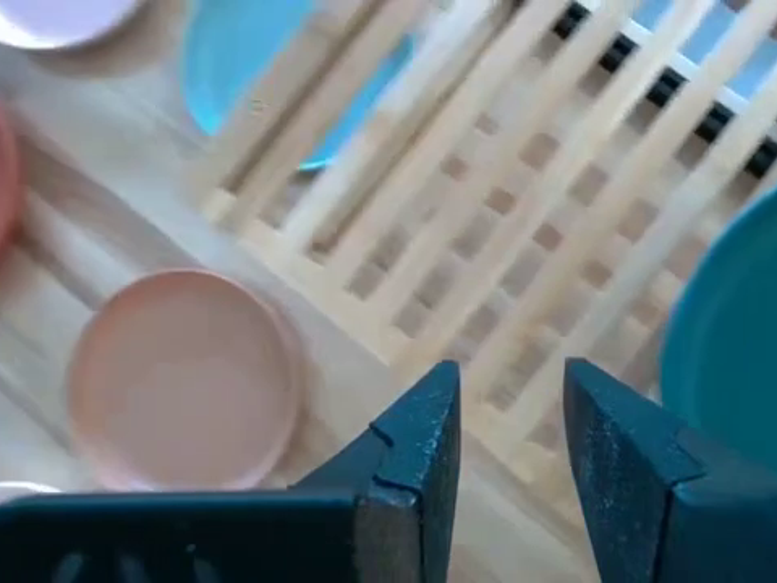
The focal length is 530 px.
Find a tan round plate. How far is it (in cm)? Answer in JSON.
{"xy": [186, 366], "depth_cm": 41.9}
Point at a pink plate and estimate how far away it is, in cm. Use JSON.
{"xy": [36, 25], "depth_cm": 44.7}
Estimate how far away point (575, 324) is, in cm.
23.5
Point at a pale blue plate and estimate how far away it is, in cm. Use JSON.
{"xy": [240, 31], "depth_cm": 43.2}
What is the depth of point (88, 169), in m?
0.437
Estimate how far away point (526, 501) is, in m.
0.398
